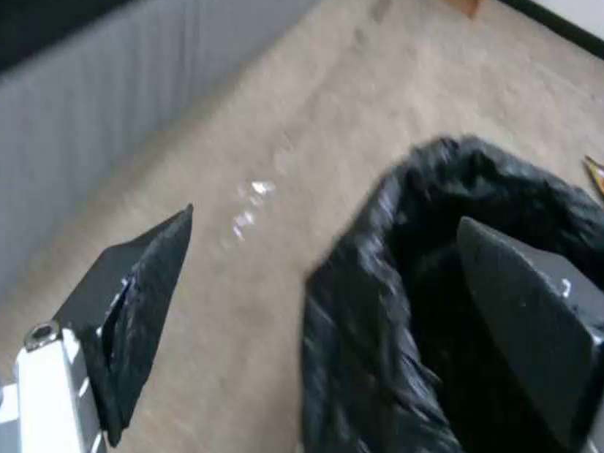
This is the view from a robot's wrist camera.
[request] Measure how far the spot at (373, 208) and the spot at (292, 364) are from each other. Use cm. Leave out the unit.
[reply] 28
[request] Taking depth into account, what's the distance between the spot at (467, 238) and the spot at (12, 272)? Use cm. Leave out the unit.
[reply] 48
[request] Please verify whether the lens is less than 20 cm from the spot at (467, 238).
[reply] Yes.
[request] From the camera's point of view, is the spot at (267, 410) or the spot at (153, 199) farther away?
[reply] spot at (153, 199)
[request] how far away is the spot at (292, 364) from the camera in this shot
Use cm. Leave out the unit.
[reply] 46
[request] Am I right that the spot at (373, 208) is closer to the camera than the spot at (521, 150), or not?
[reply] Yes.
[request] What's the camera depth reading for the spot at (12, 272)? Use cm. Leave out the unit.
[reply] 40
